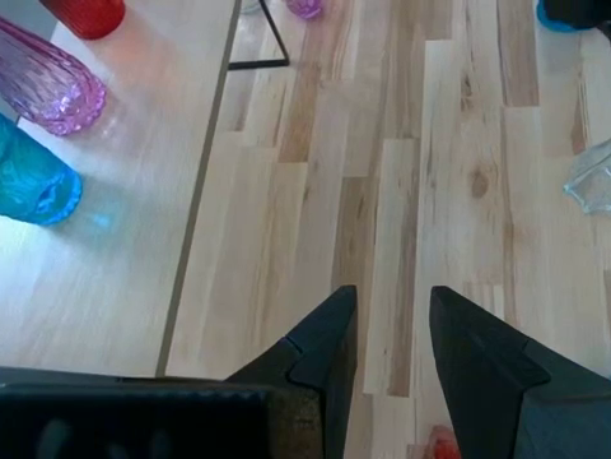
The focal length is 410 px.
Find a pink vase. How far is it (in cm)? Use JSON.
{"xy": [46, 83], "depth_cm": 33.6}
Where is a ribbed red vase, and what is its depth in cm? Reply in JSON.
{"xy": [92, 18], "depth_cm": 39.0}
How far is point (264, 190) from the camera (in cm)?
48.9
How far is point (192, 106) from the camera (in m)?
0.360
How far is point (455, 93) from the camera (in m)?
0.492
